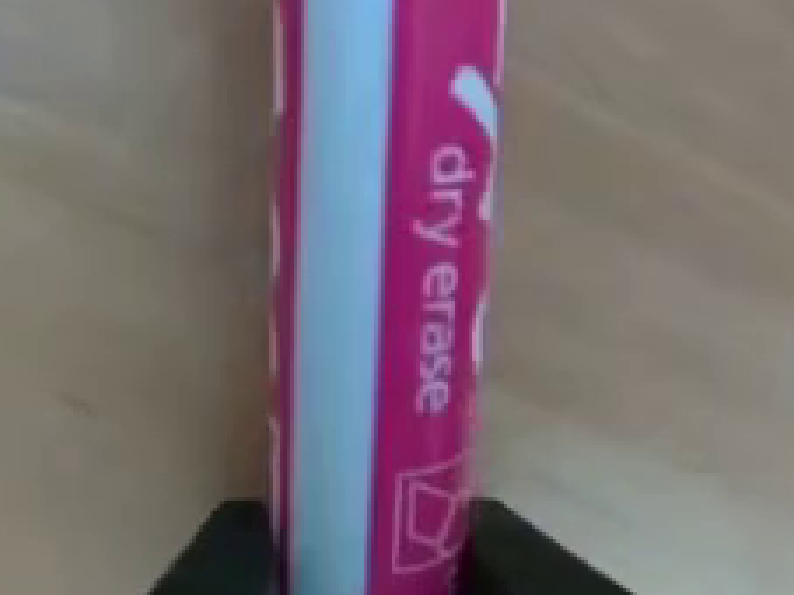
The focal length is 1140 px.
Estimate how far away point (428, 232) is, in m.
0.08
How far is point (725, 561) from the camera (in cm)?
11.0
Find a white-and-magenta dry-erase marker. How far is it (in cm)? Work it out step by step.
Position in the image: (379, 271)
Edges: (274, 313), (480, 315)
Size in pixels = sqrt((480 - 274)^2 + (315 - 313)^2) = 206 px
Actual size ≈ 1.5 cm
Depth = focal length * actual size / size in pixels = 1140 * 1.5 / 206 = 8.3 cm
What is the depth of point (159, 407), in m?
0.10
